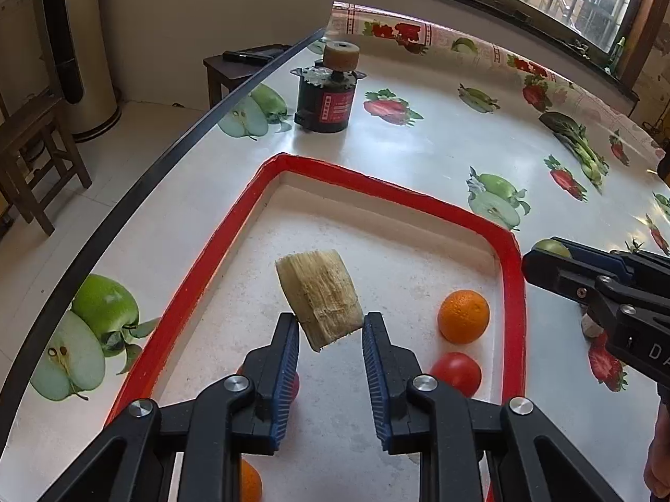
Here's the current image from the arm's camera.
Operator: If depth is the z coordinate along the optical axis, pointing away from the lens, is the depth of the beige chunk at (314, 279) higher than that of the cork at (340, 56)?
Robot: no
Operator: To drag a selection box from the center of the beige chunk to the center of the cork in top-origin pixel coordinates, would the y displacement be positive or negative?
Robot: negative
